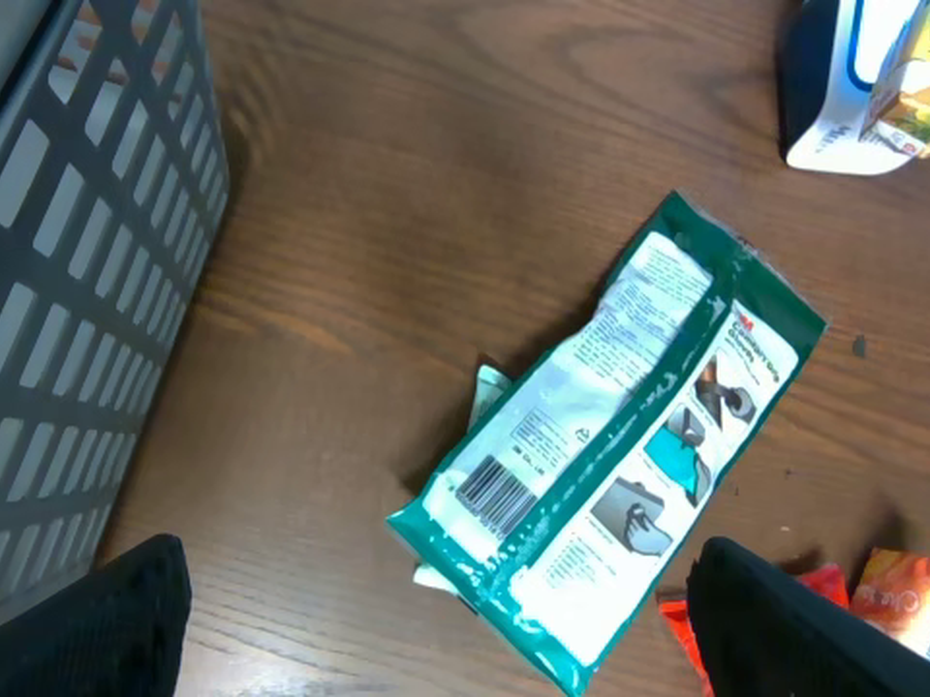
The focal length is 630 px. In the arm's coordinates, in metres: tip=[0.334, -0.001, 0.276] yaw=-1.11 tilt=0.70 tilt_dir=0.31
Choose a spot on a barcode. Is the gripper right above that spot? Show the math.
Barcode: at (493, 492)
Going straight down, the gripper lands at: (370, 515)
Gap right in the picture ≈ 0.065 m
Gap up in the picture ≈ 0.014 m
Picture right, in the arm's axes = (cos(yaw), sin(yaw)) = (cos(-1.11), sin(-1.11)) = (0.445, -0.896)
Picture up, in the arm's axes = (-sin(yaw), cos(yaw)) = (0.896, 0.445)
Move = gap right · picture right + gap up · picture up = 0.065 · (0.445, -0.896) + 0.014 · (0.896, 0.445) = (0.041, -0.052) m
Goal = tip + move = (0.334, -0.001) + (0.041, -0.052) = (0.375, -0.053) m
Distance to move = √(0.041² + (-0.052)²) = 0.066 m
Lined up (within 0.02 m)? 0.066 ≥ 0.02, so no
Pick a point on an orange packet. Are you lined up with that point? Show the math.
Orange packet: at (915, 591)
Going straight down, the gripper lands at: (370, 515)
Gap right in the picture ≈ 0.301 m
Gap up in the picture ≈ -0.039 m
Picture right, in the arm's axes = (cos(yaw), sin(yaw)) = (cos(-1.11), sin(-1.11)) = (0.445, -0.896)
Picture up, in the arm's axes = (-sin(yaw), cos(yaw)) = (0.896, 0.445)
Move = gap right · picture right + gap up · picture up = 0.301 · (0.445, -0.896) + (-0.039) · (0.896, 0.445) = (0.099, -0.287) m
Goal = tip + move = (0.334, -0.001) + (0.099, -0.287) = (0.433, -0.288) m
Distance to move = √(0.099² + (-0.287)²) = 0.304 m
Lined up (within 0.02 m)? 0.304 ≥ 0.02, so no
